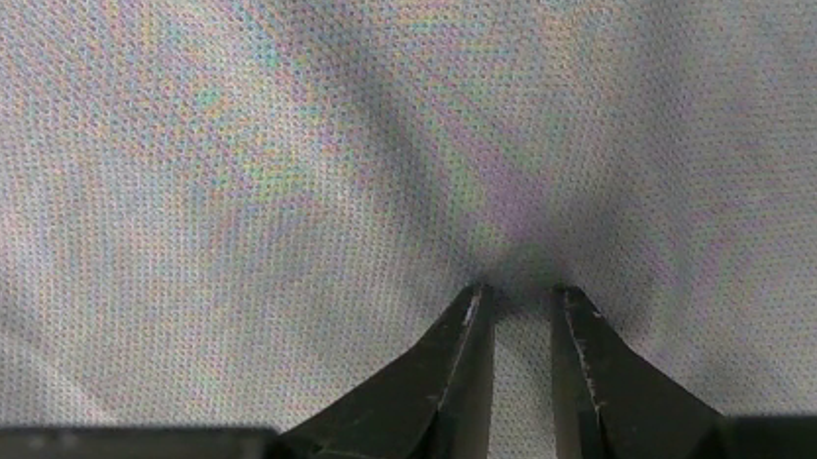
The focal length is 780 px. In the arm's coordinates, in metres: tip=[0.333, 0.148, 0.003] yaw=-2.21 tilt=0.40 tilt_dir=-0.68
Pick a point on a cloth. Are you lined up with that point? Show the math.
Cloth: at (527, 20)
Where the gripper would land: (519, 301)
Offset right in the image ≈ 0.002 m
Offset up in the image ≈ 0.054 m
Image right, in the arm's axes = (cos(yaw), sin(yaw)) = (cos(-2.21), sin(-2.21)) = (-0.597, -0.803)
Image up, in the arm's axes = (-sin(yaw), cos(yaw)) = (0.803, -0.597)
Move = offset right × image right + offset up × image up = 0.002 × (-0.597, -0.803) + 0.054 × (0.803, -0.597) = (0.042, -0.034) m
Target = tip + move = (0.333, 0.148) + (0.042, -0.034) = (0.375, 0.114) m
Distance to move = √(0.042² + (-0.034)²) = 0.054 m
Lined up (within 0.02 m)? 0.054 ≥ 0.02, so no
